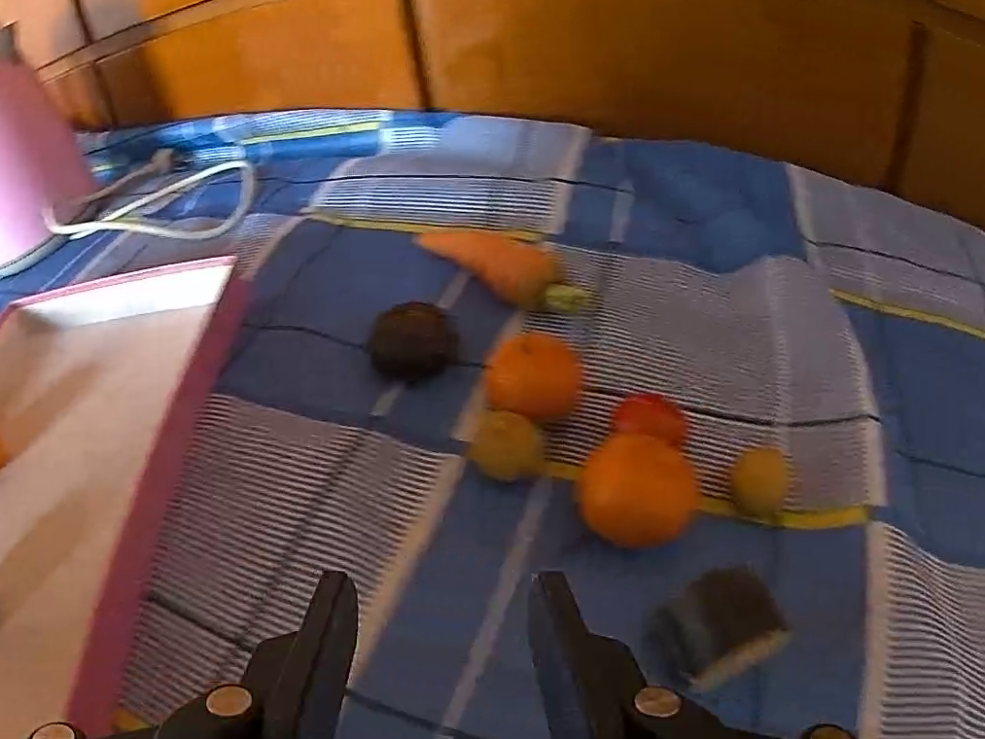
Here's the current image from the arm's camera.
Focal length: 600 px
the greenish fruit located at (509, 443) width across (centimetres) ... 2.8
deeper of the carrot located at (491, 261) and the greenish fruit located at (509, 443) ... carrot
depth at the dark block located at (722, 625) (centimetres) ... 15.0
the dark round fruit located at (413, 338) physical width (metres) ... 0.042
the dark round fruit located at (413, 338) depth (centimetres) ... 26.5
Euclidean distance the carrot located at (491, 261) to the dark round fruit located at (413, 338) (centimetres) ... 6.8
